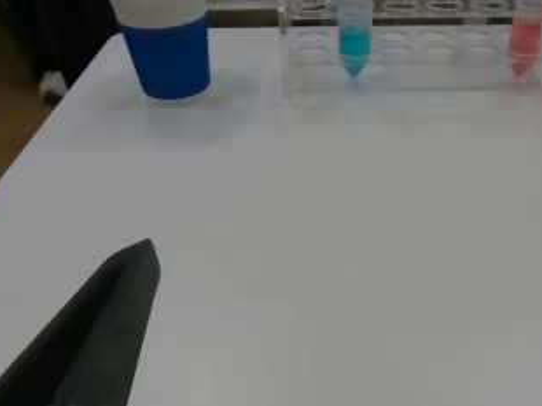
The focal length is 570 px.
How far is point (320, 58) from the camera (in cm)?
51.5
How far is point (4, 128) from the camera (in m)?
1.932
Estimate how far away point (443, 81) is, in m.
0.510
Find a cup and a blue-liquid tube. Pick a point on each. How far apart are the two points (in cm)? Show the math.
Cup: pixel (147, 20), depth ≈ 42.2 cm
Blue-liquid tube: pixel (350, 13), depth ≈ 45.2 cm
Offset in the image plane ≈ 15.5 cm
Depth offset = 45.2 - 42.2 = 3.0 cm
Straight-line distance = √(offset in the image plane² + depth offset²) = √(15.5² + 3.0²) = 15.8 cm
